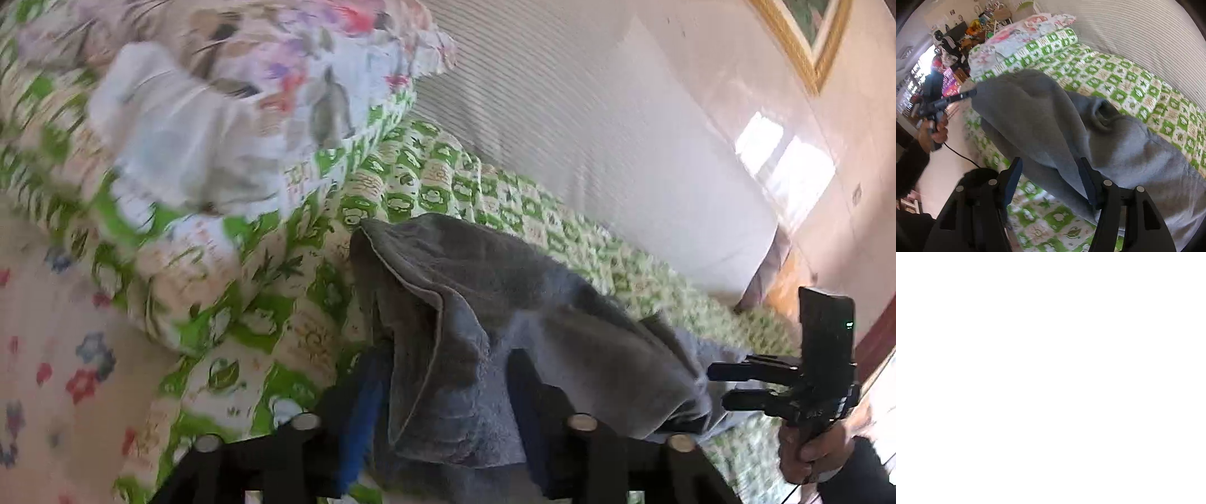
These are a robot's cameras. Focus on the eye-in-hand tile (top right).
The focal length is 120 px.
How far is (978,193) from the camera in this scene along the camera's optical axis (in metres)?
0.063

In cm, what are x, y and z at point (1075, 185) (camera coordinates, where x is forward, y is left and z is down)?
(13.2, -3.2, 7.1)

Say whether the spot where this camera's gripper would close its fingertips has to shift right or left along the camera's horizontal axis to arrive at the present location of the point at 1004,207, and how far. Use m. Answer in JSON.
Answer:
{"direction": "left", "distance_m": 0.031}

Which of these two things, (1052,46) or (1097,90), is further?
(1052,46)

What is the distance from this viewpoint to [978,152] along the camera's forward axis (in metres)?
0.324

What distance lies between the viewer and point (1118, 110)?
0.228 m

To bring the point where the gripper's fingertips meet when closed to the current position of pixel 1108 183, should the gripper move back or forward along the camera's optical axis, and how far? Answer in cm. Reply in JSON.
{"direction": "back", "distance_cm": 5.8}

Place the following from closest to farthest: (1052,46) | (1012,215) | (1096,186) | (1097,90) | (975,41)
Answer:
(1096,186), (1012,215), (1097,90), (1052,46), (975,41)

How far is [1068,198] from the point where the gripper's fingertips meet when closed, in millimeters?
67

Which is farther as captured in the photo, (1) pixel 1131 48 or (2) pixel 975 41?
(2) pixel 975 41

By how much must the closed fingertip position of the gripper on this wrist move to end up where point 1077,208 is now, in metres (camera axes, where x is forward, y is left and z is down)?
(0.004, -0.037, 0.073)

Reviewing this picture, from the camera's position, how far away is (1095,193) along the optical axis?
66 mm

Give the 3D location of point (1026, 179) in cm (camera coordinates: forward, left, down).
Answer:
(21.2, 4.5, 9.9)

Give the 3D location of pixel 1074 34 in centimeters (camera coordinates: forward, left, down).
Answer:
(39.0, -10.9, -40.8)

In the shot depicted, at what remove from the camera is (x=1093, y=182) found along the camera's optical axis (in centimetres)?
7.4

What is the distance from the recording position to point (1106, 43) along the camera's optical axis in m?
0.351

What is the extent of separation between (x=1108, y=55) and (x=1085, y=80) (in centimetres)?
16.8

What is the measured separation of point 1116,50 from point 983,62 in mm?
486

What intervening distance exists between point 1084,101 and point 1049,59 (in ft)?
0.896

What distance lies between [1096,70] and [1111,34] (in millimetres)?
209

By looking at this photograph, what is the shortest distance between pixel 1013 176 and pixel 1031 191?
0.135m

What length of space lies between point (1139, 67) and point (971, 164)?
2.068 ft

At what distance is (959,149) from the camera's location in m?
0.380

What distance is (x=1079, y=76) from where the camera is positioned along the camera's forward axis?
30.6 centimetres

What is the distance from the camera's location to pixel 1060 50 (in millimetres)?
403

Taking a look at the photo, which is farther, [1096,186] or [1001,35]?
[1001,35]

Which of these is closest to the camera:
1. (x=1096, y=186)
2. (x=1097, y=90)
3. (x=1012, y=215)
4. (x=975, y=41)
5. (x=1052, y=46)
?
(x=1096, y=186)
